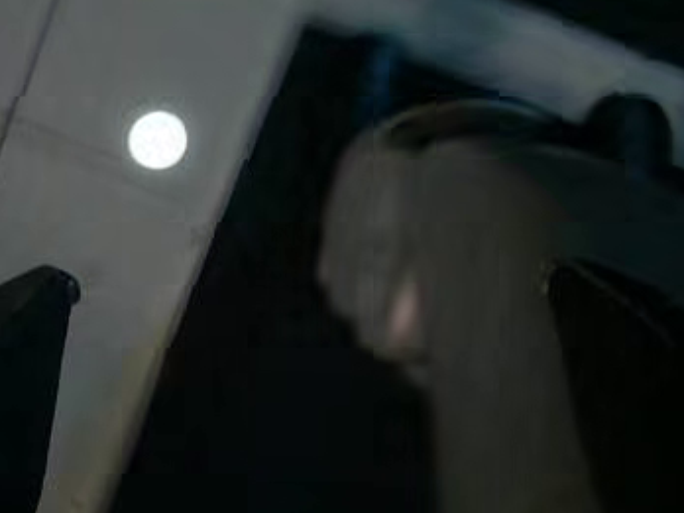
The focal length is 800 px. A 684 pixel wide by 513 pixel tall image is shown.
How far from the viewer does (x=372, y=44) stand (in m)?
0.58

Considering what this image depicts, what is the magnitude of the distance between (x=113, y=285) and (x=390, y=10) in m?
0.29

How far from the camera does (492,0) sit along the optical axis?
1.878 feet

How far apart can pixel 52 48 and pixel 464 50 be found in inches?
12.02

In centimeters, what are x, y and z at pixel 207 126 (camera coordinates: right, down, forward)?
(-10.0, -9.6, 58.4)

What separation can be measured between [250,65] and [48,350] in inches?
19.68

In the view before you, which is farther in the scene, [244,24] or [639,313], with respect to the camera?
[244,24]

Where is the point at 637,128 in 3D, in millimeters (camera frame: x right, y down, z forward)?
(198, -87, 559)

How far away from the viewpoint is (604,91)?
58.8 cm

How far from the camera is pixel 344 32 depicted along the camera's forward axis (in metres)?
0.57

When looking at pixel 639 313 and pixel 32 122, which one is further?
pixel 32 122

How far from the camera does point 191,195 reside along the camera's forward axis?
593 mm

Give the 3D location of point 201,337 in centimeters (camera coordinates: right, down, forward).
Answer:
(-10.9, 6.2, 61.5)

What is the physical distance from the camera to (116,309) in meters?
0.61

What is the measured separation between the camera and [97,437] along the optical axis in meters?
0.63

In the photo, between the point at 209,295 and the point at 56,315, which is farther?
the point at 209,295

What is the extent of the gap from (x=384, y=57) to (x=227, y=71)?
4.54 inches

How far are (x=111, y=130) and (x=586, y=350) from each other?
0.53 m

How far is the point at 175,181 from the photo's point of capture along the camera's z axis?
1.944 ft

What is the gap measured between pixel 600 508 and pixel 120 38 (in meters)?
0.54

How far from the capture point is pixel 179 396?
0.62m
